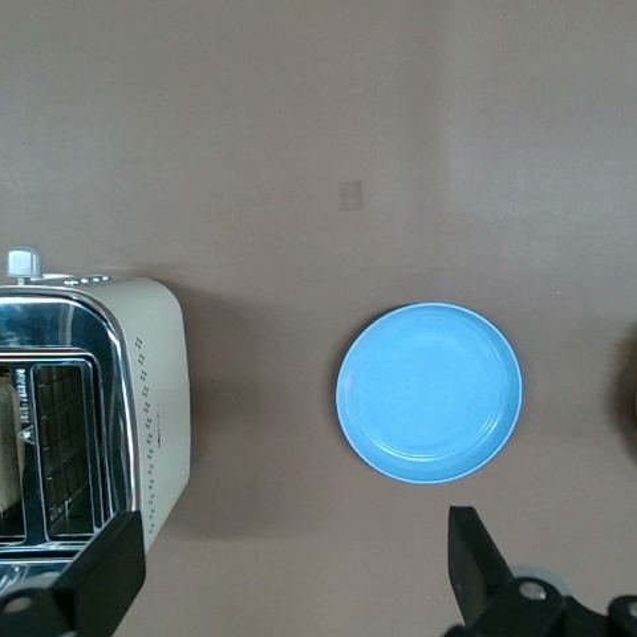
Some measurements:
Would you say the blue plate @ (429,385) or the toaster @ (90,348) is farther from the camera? the blue plate
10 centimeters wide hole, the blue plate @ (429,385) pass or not no
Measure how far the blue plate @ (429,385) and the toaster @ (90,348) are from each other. 342 millimeters
